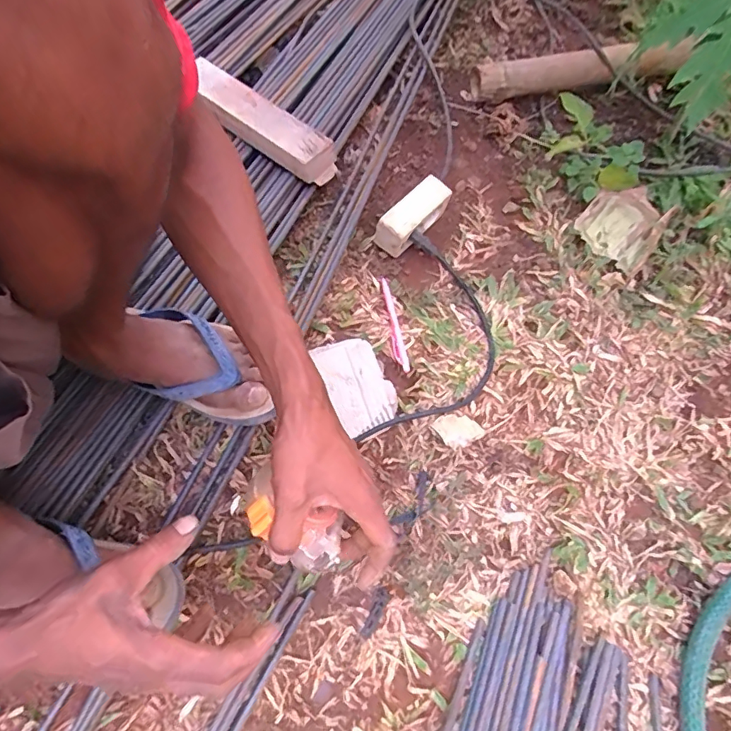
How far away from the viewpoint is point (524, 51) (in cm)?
89.3

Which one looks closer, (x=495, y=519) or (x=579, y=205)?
(x=495, y=519)

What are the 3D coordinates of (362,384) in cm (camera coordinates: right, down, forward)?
(-0.4, 2.2, 59.4)

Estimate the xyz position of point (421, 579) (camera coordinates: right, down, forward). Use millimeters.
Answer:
(54, 206, 494)

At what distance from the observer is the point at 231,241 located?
396mm

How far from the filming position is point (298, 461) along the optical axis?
1.201ft

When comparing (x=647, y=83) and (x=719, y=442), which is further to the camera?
(x=647, y=83)

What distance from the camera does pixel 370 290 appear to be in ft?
2.16

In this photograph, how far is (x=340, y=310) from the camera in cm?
65.2

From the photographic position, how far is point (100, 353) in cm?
48.2

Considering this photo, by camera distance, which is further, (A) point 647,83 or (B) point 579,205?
(A) point 647,83

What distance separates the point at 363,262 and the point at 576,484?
1.249ft

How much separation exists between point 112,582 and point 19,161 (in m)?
0.26

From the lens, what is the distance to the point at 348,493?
1.253ft

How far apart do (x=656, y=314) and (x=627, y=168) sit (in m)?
0.21

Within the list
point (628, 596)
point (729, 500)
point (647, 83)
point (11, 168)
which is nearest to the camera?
point (11, 168)

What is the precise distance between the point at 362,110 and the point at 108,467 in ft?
2.12

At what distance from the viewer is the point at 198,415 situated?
1.920 ft

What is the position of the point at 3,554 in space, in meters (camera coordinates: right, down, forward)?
(-0.298, 0.156, 0.423)

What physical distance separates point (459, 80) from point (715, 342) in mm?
575

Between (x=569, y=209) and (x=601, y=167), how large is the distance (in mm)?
79

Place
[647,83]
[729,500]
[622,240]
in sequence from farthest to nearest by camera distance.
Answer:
[647,83]
[622,240]
[729,500]

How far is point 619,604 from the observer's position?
1.644 ft
